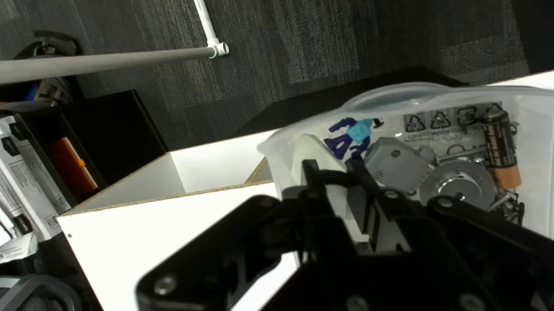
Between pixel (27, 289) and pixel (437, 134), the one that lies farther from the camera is pixel (27, 289).
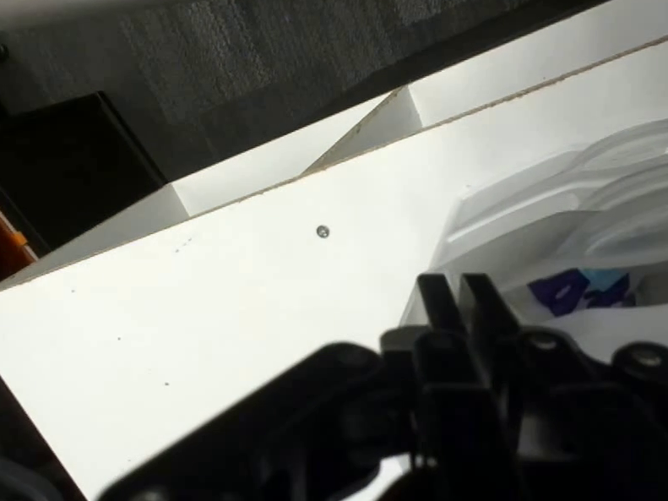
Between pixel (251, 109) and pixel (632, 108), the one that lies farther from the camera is pixel (251, 109).
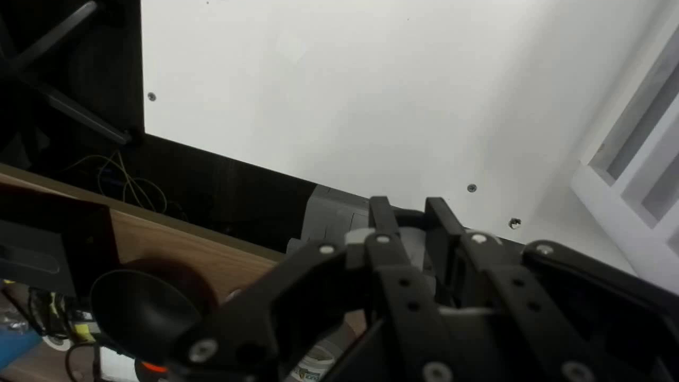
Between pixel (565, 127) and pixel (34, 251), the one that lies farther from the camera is pixel (34, 251).
